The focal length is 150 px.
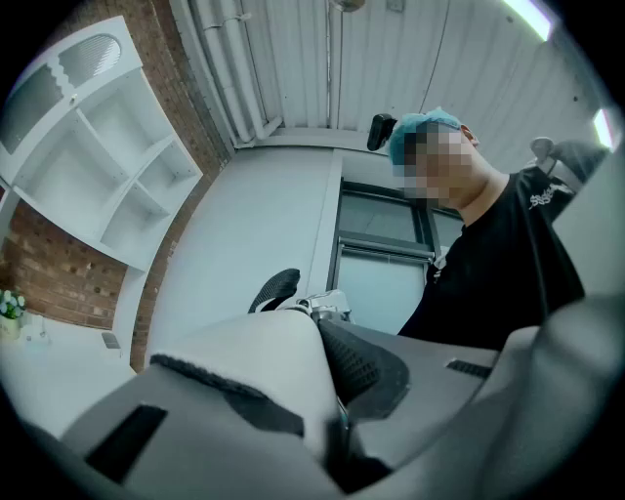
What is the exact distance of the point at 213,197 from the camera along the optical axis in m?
1.09

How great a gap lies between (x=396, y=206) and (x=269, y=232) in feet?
4.73

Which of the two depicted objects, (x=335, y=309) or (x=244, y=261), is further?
(x=244, y=261)

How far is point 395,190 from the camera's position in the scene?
148.3 centimetres

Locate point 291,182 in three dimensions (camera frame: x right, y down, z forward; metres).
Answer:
(-0.174, -0.533, 1.110)

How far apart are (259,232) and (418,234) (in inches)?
61.28

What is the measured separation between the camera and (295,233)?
912 mm

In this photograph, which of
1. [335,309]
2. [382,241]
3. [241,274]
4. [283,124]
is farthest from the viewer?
[283,124]

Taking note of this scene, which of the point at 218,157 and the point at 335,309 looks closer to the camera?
the point at 335,309

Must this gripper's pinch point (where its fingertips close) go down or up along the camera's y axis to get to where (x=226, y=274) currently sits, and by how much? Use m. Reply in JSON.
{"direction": "down", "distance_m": 0.104}

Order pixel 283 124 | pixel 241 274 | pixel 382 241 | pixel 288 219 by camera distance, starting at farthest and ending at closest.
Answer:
pixel 283 124 → pixel 382 241 → pixel 288 219 → pixel 241 274

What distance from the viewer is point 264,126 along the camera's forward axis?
44.23 inches

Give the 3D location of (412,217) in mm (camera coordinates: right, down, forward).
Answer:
(1132, -361, 1482)

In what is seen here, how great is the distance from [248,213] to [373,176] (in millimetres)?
1258

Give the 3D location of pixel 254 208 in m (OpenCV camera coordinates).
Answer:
(-0.427, -0.293, 1.008)

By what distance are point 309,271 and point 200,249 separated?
77.5 cm

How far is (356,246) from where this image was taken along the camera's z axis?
1151 millimetres

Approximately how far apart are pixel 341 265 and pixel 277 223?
572 millimetres

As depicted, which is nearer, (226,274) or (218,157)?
(226,274)

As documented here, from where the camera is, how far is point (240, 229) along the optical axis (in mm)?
937

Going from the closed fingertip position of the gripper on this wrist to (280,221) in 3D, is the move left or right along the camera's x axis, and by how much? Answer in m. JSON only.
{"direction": "left", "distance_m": 0.224}

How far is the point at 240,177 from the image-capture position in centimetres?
117.8

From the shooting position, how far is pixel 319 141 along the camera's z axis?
1.22 m

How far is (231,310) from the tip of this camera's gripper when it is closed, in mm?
818

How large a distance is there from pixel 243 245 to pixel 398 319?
1.22 m

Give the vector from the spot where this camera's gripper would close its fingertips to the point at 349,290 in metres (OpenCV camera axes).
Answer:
(0.256, 0.256, 0.942)

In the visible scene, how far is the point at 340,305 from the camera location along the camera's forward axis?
228 millimetres
